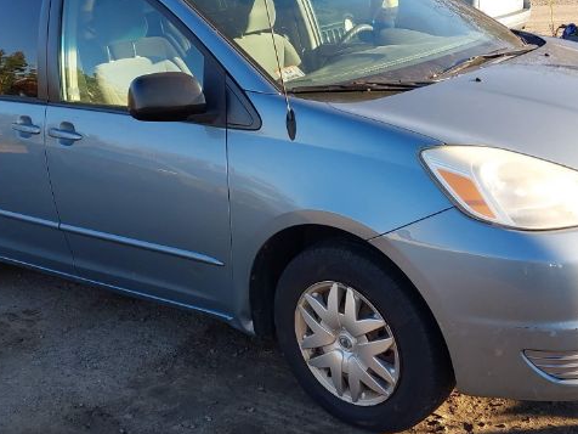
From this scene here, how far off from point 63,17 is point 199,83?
1.06 m

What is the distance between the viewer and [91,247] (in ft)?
13.5

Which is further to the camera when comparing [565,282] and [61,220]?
[61,220]

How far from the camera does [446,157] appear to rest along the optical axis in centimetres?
281

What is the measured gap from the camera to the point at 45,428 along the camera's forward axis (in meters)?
3.63

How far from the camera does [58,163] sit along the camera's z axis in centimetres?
408

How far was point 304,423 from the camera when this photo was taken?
3396 mm

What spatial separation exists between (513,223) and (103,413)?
6.60 ft

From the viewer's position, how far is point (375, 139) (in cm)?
294

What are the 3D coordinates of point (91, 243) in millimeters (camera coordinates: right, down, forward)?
(-964, 129, 4112)

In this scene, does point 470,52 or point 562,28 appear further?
point 562,28

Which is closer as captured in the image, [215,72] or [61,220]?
[215,72]

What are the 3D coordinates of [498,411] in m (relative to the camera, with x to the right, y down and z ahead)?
(0.83, 0.77, 3.33)

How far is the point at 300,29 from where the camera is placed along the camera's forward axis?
3.74m

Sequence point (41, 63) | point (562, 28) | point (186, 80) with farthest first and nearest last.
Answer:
1. point (562, 28)
2. point (41, 63)
3. point (186, 80)

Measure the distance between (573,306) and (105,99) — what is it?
232 centimetres

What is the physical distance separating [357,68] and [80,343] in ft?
6.88

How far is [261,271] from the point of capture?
3.39 meters

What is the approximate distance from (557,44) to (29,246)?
2994mm

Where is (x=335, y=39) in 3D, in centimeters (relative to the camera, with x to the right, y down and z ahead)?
(21, -81, 381)

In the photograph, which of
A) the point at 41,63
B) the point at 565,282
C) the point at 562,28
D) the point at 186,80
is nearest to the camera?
the point at 565,282

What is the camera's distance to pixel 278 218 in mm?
3157

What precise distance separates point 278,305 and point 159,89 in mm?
975
